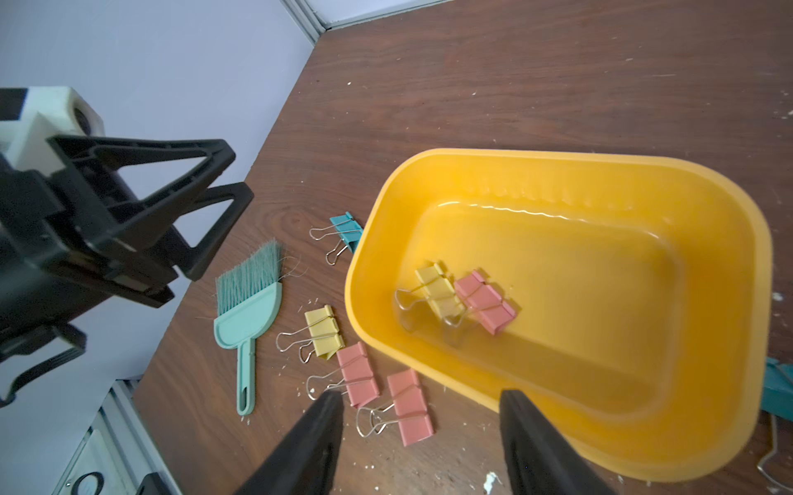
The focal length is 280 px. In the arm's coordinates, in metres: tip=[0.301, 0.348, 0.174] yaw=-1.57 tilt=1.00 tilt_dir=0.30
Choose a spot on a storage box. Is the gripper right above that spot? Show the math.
Storage box: at (537, 210)
Going straight down, the gripper lands at: (470, 406)
Error right in the picture ≈ 0.062 m
Error up in the picture ≈ 0.149 m
Picture right, in the arm's axes = (cos(yaw), sin(yaw)) = (cos(-1.57), sin(-1.57)) = (0.001, -1.000)
Picture up, in the arm's axes = (-sin(yaw), cos(yaw)) = (1.000, 0.001)
Move = error right · picture right + error up · picture up = 0.062 · (0.001, -1.000) + 0.149 · (1.000, 0.001) = (0.149, -0.062) m
Goal = tip + move = (0.301, 0.348) + (0.149, -0.062) = (0.450, 0.286) m
Length of the move = √(0.149² + (-0.062)²) = 0.161 m
Lined up (within 0.02 m)? 0.161 ≥ 0.02, so no
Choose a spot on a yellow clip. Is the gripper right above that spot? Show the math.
Yellow clip: at (437, 291)
Going straight down, the gripper lands at: (470, 406)
Error right in the picture ≈ -0.034 m
Error up in the picture ≈ 0.087 m
Picture right, in the arm's axes = (cos(yaw), sin(yaw)) = (cos(-1.57), sin(-1.57)) = (0.001, -1.000)
Picture up, in the arm's axes = (-sin(yaw), cos(yaw)) = (1.000, 0.001)
Move = error right · picture right + error up · picture up = -0.034 · (0.001, -1.000) + 0.087 · (1.000, 0.001) = (0.087, 0.034) m
Goal = tip + move = (0.301, 0.348) + (0.087, 0.034) = (0.388, 0.382) m
Length of the move = √(0.087² + 0.034²) = 0.093 m
Lined up (within 0.02 m)? 0.093 ≥ 0.02, so no
